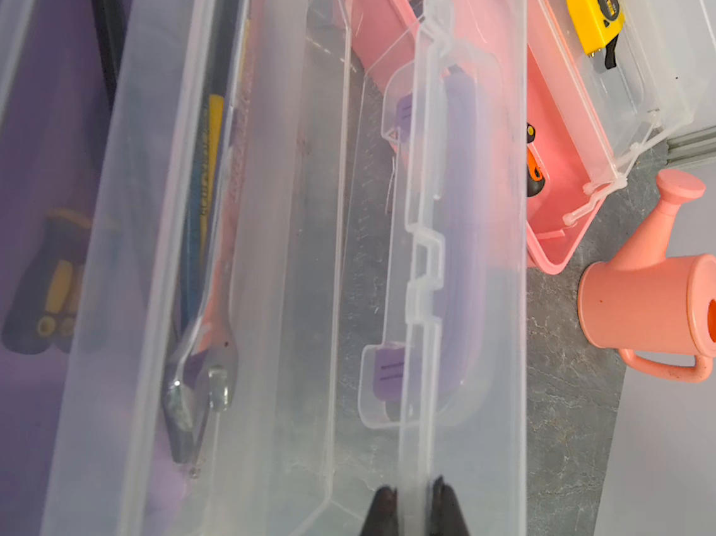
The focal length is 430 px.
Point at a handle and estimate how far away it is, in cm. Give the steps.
Location: (696, 372)
Edges: (625, 363), (711, 370)
Size in the image = √((711 − 625)² + (370 − 363)²) = 86 px
True size ≈ 9.3 cm
Distance from the camera = focal length × true size ÷ size in the image = 430 × 9.3 ÷ 86 = 46.5 cm
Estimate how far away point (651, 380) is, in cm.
57.0
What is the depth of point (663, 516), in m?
0.495
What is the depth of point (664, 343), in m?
0.425
